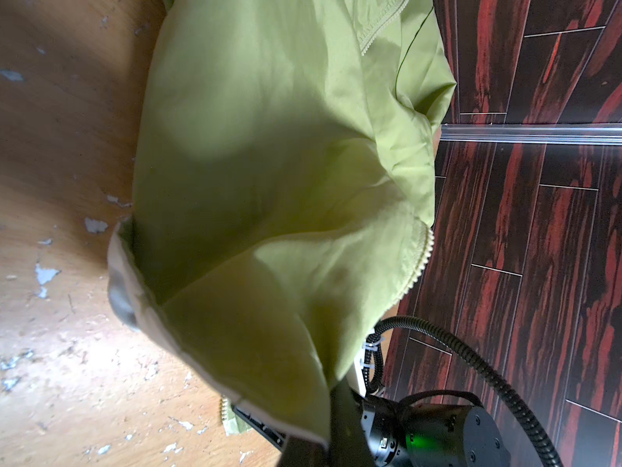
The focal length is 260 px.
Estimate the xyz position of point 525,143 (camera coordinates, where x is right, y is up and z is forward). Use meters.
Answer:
(0.583, 0.229, 0.685)

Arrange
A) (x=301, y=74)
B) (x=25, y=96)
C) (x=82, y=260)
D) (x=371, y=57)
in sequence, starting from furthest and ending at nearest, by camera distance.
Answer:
(x=371, y=57) > (x=301, y=74) > (x=82, y=260) > (x=25, y=96)

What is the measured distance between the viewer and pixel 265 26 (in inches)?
5.65

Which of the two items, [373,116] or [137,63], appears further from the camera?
[373,116]

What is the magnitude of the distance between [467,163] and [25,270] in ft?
2.888

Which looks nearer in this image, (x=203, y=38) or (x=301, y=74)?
(x=203, y=38)

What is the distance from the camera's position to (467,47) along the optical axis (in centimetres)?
52.8

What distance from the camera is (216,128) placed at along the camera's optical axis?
141 mm

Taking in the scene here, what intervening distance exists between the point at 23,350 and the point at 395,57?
33.4 cm

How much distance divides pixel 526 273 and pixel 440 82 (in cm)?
53.3

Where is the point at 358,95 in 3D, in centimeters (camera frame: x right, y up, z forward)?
(3.6, 9.6, 19.5)

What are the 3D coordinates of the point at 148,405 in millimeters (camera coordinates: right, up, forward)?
(-97, -97, 160)

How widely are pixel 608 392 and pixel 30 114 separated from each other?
893 millimetres

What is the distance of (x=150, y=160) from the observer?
13.0 centimetres

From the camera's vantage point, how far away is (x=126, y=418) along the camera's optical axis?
5.95 inches

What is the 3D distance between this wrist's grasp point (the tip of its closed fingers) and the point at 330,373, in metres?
0.010

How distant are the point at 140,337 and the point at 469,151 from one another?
34.20 inches

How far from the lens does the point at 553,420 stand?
1.749ft

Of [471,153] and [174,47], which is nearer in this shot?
[174,47]

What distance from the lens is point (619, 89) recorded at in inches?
19.61

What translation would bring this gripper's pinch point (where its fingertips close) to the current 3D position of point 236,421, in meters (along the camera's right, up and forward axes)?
(-0.066, -0.095, 0.127)

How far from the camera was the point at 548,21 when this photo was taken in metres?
0.433

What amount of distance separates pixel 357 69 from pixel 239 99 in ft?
0.315

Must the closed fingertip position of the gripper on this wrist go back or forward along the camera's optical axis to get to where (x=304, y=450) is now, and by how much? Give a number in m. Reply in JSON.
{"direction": "back", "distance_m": 0.032}

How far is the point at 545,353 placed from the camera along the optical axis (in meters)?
0.564

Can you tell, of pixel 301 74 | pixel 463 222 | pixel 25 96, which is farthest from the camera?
pixel 463 222

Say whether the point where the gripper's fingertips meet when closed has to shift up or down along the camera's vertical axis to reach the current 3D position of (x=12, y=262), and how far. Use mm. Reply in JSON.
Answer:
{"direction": "up", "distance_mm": 42}
